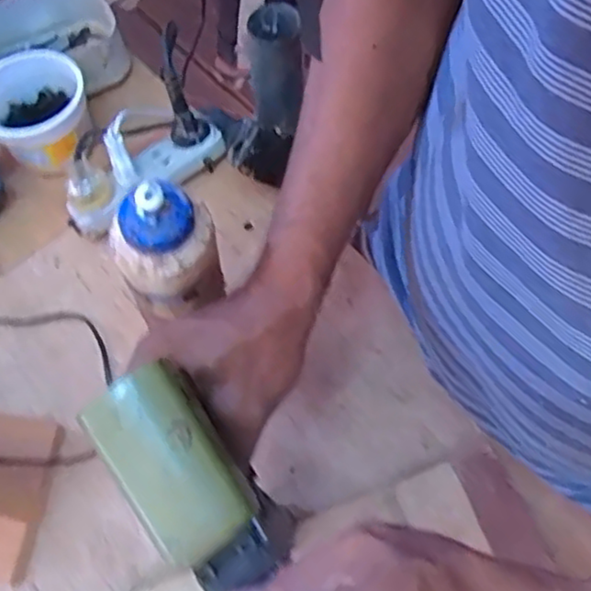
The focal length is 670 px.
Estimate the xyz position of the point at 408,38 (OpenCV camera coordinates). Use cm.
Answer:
(6.4, -14.5, 36.1)

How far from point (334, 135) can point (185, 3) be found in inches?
54.35

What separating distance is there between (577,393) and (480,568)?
0.280ft

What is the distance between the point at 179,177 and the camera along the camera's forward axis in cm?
57.6

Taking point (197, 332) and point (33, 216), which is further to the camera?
point (33, 216)

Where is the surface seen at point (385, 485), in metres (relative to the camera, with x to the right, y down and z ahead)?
(0.063, 0.131, 0.501)

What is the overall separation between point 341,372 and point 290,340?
190 millimetres

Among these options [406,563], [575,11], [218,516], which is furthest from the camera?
[218,516]

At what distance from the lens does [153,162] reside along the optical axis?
577 millimetres

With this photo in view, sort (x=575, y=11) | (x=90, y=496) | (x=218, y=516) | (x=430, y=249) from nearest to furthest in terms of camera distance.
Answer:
(x=575, y=11), (x=218, y=516), (x=430, y=249), (x=90, y=496)

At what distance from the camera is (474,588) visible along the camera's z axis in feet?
0.83

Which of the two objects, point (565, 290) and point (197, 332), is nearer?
point (565, 290)

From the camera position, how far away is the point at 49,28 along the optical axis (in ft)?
2.18

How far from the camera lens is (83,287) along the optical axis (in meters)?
0.56

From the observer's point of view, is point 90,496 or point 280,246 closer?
point 280,246

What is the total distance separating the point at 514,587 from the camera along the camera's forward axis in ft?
0.84

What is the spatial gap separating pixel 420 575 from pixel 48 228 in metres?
0.45

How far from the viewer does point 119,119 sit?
54.1 centimetres

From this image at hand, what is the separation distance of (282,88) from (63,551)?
1.296ft

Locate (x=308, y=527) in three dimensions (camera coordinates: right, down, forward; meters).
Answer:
(0.008, 0.151, 0.476)

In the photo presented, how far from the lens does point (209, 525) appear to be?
11.56 inches

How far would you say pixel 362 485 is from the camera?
50.3 cm

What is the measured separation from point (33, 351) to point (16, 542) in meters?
0.14
